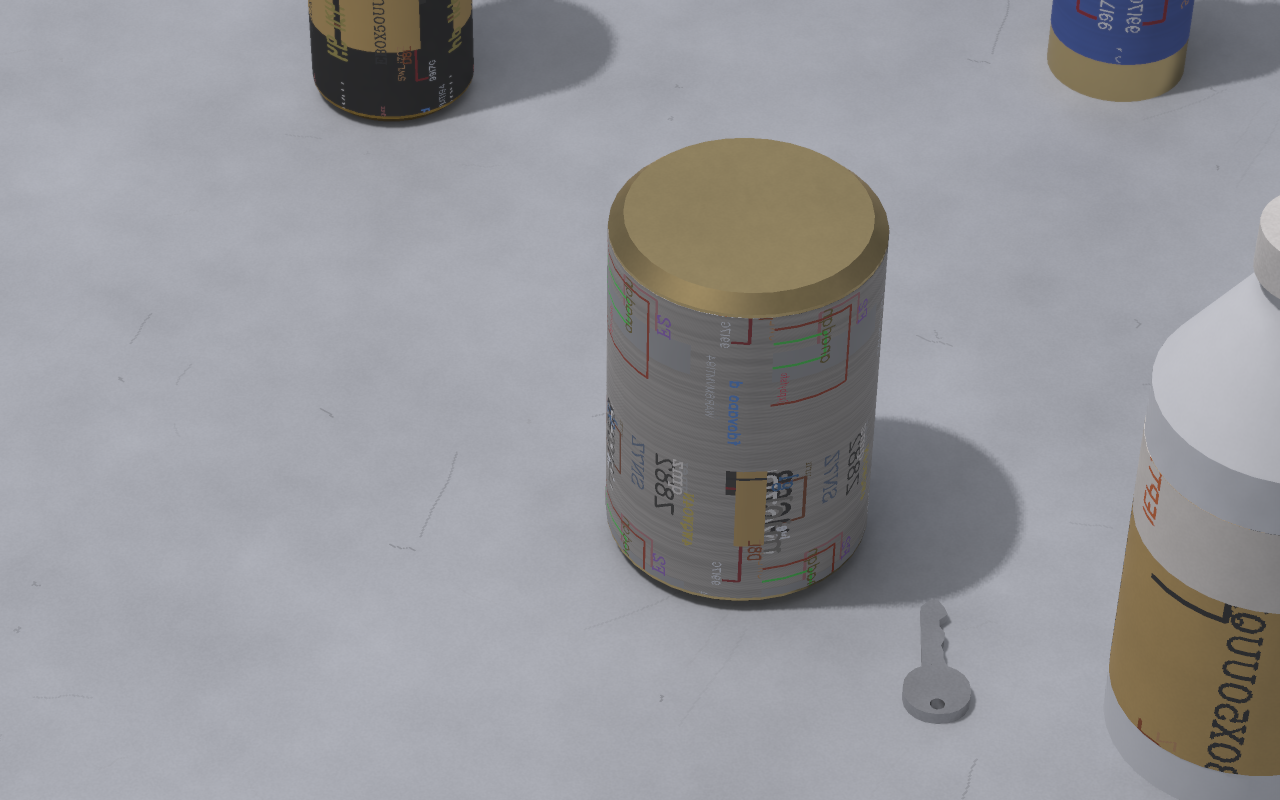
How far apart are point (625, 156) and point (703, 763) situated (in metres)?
0.26

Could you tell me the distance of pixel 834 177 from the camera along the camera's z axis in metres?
0.89

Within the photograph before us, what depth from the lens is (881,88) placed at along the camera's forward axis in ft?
3.64

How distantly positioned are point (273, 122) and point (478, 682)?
0.861 feet

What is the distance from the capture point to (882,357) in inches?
39.61

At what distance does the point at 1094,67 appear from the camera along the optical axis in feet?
3.60

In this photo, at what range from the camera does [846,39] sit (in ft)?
3.71

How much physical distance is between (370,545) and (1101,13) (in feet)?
1.03

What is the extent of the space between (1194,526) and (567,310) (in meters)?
0.26

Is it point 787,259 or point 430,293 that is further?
point 430,293

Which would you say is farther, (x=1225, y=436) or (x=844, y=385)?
(x=844, y=385)

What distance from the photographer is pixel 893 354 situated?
1.01m

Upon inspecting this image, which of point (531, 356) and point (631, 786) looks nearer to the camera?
point (631, 786)

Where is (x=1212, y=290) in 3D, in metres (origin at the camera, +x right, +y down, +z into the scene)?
(0.176, -0.034, 1.032)

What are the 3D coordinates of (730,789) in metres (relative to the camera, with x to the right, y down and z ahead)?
(0.024, 0.102, 0.875)

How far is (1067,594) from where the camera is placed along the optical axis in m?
0.93

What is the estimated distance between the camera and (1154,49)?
109.3 cm
